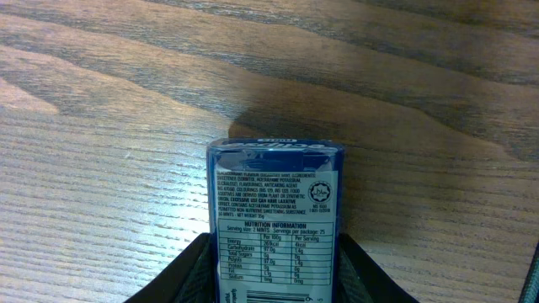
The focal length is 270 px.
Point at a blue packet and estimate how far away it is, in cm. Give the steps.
Location: (275, 176)
Endpoints: (210, 220), (338, 220)
Span in the image = 338 - 210 = 128 px
Physical span ≈ 3.7 cm
Depth = focal length * physical span / span in the image = 270 * 3.7 / 128 = 7.8 cm
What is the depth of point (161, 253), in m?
0.109
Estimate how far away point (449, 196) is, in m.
0.095
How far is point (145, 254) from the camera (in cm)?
10.9
